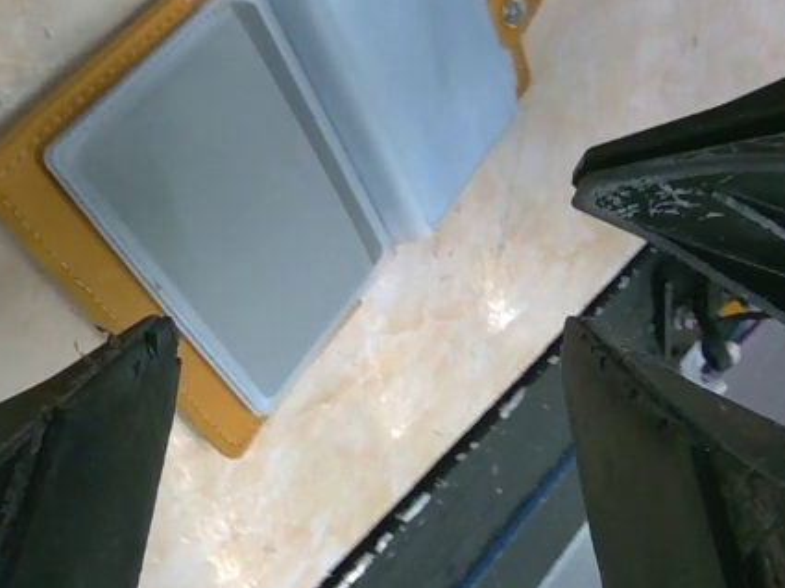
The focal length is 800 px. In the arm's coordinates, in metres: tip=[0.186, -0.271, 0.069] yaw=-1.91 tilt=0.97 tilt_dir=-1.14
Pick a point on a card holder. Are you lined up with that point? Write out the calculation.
Card holder: at (30, 196)
Going straight down, the gripper lands at: (207, 277)
Gap right in the image: about -0.038 m
Gap up in the image: about 0.025 m
Image right, in the arm's axes = (cos(yaw), sin(yaw)) = (cos(-1.91), sin(-1.91)) = (-0.333, -0.943)
Image up, in the arm's axes = (-sin(yaw), cos(yaw)) = (0.943, -0.333)
Move = gap right * image right + gap up * image up = -0.038 * (-0.333, -0.943) + 0.025 * (0.943, -0.333) = (0.036, 0.028) m
Goal = tip + move = (0.186, -0.271) + (0.036, 0.028) = (0.222, -0.243) m
Length of the move = sqrt(0.036^2 + 0.028^2) = 0.046 m
Lined up (within 0.02 m)? 0.046 >= 0.02, so no
